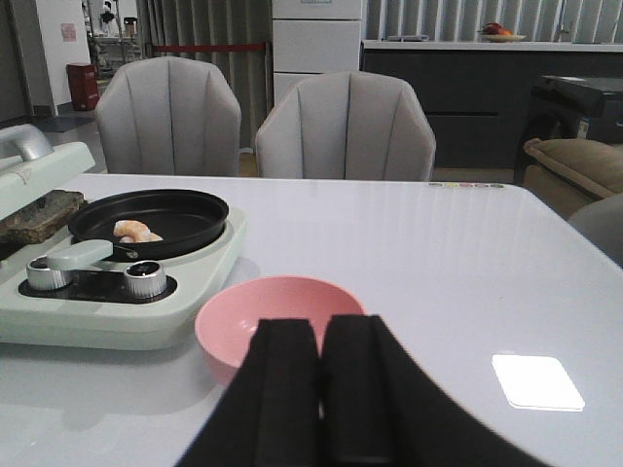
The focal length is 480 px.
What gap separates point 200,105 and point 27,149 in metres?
1.30

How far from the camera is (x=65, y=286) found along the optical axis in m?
0.41

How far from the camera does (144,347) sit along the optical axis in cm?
38.8

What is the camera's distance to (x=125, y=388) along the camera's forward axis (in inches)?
15.05

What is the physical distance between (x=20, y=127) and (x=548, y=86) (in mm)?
2058

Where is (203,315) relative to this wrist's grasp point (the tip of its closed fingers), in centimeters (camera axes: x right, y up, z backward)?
(-8.4, -4.0, -25.5)

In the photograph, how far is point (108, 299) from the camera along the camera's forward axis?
39.3 cm

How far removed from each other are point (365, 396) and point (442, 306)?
0.44 m

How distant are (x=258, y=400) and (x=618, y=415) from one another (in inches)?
15.28

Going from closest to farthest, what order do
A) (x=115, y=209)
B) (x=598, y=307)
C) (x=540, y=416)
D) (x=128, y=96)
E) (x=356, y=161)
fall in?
(x=540, y=416)
(x=598, y=307)
(x=115, y=209)
(x=356, y=161)
(x=128, y=96)

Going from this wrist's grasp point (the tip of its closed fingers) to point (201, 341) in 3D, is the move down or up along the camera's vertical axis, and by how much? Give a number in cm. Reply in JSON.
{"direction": "down", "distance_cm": 5.2}

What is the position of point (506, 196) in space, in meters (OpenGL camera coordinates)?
(0.344, 0.046, -0.840)

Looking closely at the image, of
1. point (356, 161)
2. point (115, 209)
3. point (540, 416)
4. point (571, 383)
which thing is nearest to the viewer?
point (540, 416)

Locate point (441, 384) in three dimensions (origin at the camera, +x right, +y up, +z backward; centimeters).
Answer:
(10.7, -13.2, -39.1)

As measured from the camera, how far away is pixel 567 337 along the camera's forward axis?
1.495ft

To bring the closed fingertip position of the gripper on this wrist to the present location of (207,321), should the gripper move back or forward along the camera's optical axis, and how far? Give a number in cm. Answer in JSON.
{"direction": "forward", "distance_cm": 25.6}

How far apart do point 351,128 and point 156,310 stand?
105.0 cm

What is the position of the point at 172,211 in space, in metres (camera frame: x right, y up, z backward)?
(-0.166, 0.013, -0.585)

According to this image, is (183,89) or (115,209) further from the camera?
(183,89)

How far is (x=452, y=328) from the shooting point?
46.6 cm

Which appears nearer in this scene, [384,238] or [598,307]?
[598,307]

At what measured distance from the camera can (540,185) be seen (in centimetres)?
154.9

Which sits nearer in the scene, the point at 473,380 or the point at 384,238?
the point at 473,380

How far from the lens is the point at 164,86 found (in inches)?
69.16

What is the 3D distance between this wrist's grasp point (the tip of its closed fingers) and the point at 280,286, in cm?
32.4

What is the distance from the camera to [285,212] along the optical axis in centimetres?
74.8

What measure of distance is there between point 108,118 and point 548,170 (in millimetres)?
1441
